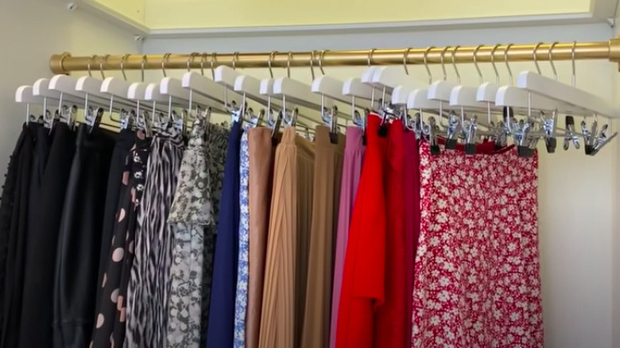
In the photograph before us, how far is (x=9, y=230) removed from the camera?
4.00ft

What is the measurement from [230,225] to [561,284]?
974mm

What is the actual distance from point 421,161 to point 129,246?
587mm

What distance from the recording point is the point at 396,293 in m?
1.02

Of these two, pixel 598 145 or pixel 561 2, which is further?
pixel 561 2

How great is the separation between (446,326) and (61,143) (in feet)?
2.84

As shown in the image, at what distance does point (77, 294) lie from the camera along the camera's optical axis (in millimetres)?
1191

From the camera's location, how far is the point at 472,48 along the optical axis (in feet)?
4.05

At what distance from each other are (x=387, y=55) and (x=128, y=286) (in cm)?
75

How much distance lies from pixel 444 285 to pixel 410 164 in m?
0.22

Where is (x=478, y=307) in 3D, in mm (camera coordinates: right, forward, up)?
(334, 1140, -266)

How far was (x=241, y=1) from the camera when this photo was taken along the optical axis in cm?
187

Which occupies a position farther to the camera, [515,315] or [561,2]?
[561,2]

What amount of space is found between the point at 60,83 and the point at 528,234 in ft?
3.54

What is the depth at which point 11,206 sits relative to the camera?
4.01ft

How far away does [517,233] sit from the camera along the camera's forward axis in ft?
4.14

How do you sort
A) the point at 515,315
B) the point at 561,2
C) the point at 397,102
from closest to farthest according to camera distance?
the point at 397,102 → the point at 515,315 → the point at 561,2

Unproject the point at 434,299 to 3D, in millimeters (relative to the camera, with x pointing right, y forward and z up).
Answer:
(217, 1002, -220)

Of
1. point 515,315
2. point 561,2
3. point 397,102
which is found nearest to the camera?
point 397,102

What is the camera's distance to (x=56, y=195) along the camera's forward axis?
1207 millimetres

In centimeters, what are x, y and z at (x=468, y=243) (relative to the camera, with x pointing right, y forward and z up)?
(30, 109, -13)

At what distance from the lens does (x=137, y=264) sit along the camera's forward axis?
1122mm
